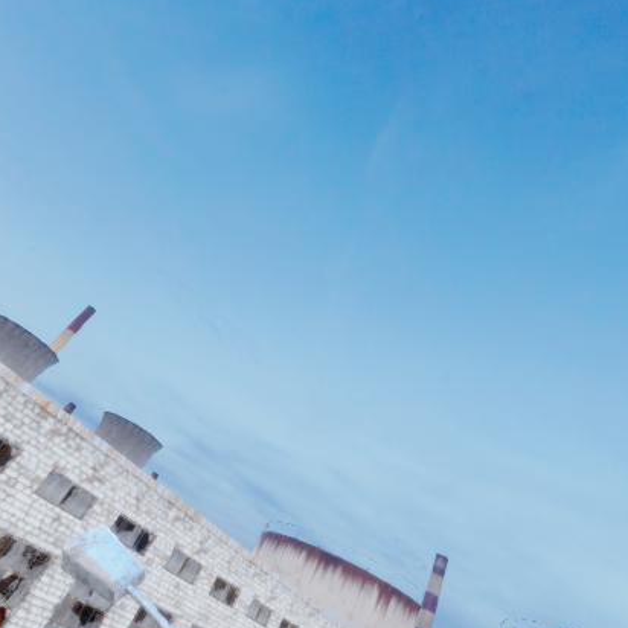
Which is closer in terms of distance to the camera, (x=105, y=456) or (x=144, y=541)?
(x=105, y=456)

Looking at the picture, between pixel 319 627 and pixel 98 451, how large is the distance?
2702cm

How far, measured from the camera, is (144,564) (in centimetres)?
2612

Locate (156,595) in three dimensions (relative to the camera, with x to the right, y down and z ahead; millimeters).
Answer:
(-7865, 14267, 26938)

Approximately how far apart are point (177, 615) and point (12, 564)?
54.4 meters

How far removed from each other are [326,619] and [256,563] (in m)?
12.9

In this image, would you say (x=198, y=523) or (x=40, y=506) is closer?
(x=40, y=506)

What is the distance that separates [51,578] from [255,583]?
14693mm

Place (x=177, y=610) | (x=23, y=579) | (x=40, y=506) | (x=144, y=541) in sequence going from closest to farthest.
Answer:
(x=40, y=506)
(x=177, y=610)
(x=23, y=579)
(x=144, y=541)

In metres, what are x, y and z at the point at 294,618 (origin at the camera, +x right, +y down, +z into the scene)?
(-1.09, 21.94, 37.52)

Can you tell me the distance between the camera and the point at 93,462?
23.3 m

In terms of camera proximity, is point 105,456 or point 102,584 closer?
point 102,584

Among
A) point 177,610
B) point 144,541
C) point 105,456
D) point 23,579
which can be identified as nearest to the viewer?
point 105,456

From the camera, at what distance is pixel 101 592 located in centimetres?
543

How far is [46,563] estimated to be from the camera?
73.1ft

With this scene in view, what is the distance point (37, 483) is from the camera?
21403 millimetres

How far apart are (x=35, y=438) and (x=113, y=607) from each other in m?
9.74

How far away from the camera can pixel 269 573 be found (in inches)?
1340

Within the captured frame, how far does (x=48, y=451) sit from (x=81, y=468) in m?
1.85

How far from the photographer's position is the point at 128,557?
564 centimetres

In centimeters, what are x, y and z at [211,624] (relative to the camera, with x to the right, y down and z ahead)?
(-574, 1788, 3043)

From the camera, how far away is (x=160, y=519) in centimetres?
2667

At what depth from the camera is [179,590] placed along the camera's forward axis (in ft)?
92.4
